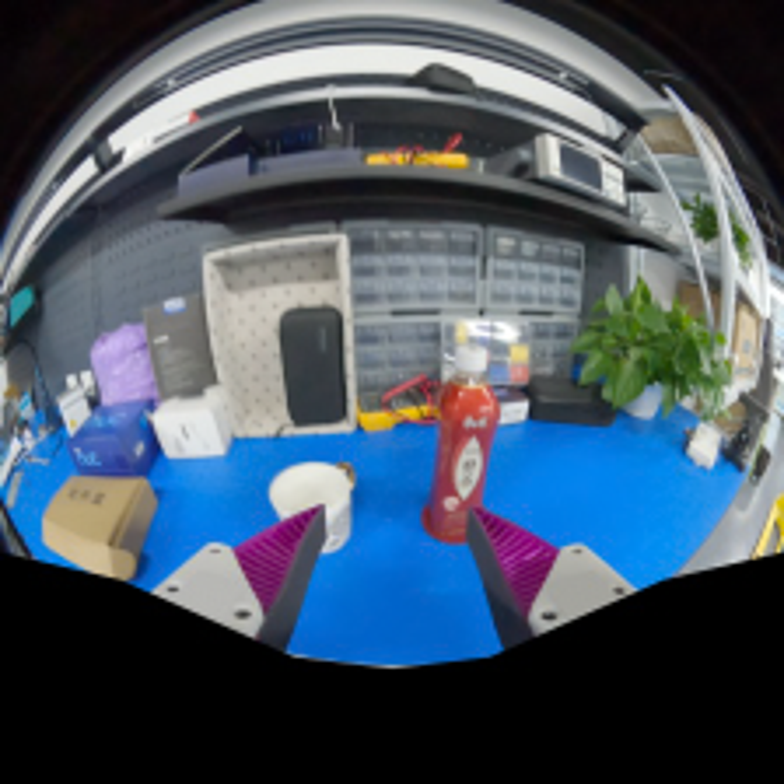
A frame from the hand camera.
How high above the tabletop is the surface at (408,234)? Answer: 14.1 inches
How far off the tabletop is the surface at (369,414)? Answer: 1.6 inches
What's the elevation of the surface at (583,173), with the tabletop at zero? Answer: 19.6 inches
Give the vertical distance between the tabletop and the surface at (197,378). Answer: 4.8 inches
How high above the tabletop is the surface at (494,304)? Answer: 8.6 inches
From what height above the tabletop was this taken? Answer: 11.9 inches
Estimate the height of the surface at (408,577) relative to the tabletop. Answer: 0.0 inches
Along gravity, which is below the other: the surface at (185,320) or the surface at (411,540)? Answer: The surface at (411,540)
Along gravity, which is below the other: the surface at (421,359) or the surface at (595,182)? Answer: The surface at (421,359)
